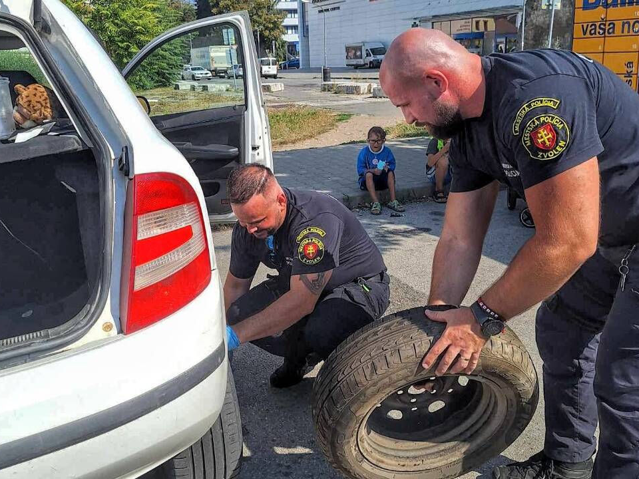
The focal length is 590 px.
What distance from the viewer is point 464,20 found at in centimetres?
3442

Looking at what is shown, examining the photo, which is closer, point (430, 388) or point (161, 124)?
point (430, 388)

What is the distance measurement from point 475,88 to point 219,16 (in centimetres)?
321

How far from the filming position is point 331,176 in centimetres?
754

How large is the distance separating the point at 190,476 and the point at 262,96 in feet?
11.2

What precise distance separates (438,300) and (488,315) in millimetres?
403

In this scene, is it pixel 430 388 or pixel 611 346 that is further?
pixel 430 388

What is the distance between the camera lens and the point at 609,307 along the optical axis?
6.55ft

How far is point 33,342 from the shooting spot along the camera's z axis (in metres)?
1.40

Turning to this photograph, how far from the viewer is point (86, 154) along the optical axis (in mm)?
2001

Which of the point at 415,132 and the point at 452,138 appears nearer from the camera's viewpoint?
the point at 452,138

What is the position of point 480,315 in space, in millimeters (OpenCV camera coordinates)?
(478, 225, 1759)

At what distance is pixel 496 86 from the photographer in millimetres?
1656

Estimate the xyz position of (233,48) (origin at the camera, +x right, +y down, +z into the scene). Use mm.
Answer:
(-670, -1483, 4597)

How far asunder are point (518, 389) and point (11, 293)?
1921mm

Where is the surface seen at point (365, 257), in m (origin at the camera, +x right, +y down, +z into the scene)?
(0.22, 0.08, 2.76)

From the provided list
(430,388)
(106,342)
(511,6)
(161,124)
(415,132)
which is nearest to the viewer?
(106,342)

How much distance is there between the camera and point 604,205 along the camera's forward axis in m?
1.76

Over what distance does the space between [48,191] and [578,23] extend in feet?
18.8

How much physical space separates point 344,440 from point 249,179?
3.50 feet

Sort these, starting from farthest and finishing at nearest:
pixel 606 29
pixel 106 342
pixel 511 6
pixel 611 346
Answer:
pixel 511 6
pixel 606 29
pixel 611 346
pixel 106 342

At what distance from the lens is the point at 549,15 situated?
21.4ft

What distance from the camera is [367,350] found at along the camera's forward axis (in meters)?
1.92
